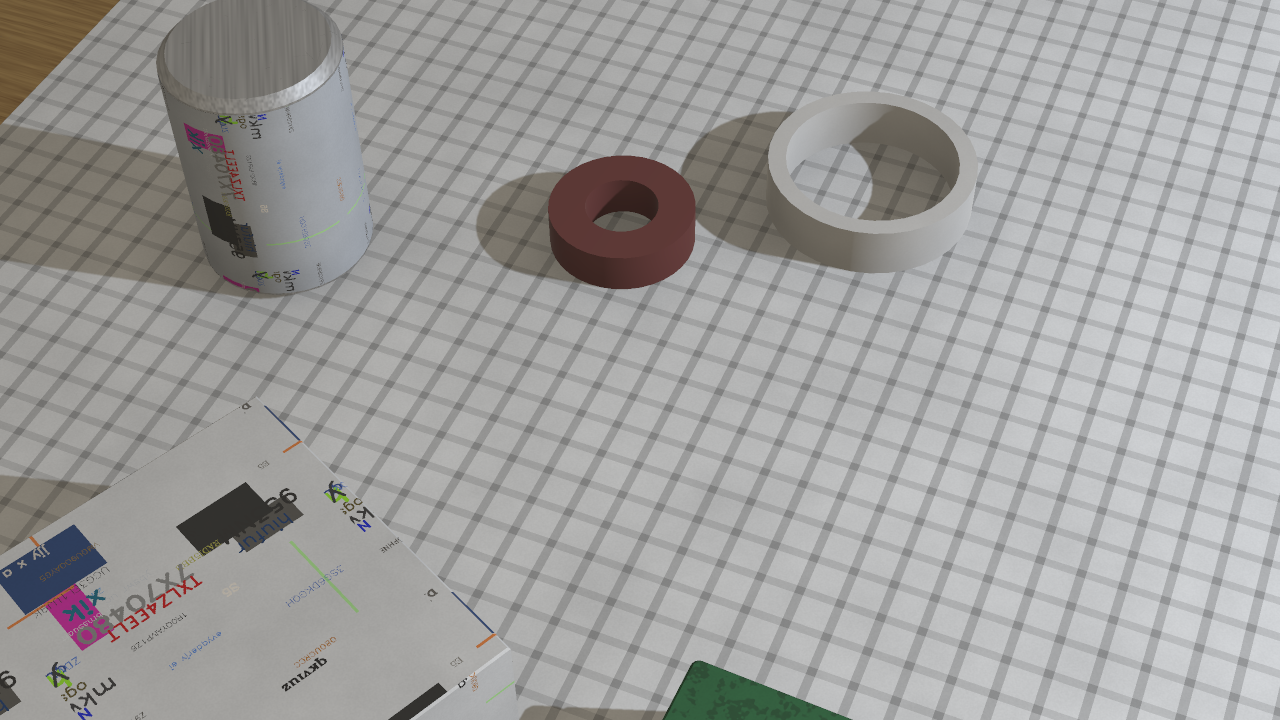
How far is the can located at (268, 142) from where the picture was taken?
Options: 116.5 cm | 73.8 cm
73.8 cm
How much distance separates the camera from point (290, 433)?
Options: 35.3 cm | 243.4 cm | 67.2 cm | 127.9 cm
67.2 cm
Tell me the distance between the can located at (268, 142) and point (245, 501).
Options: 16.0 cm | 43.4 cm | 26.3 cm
16.0 cm
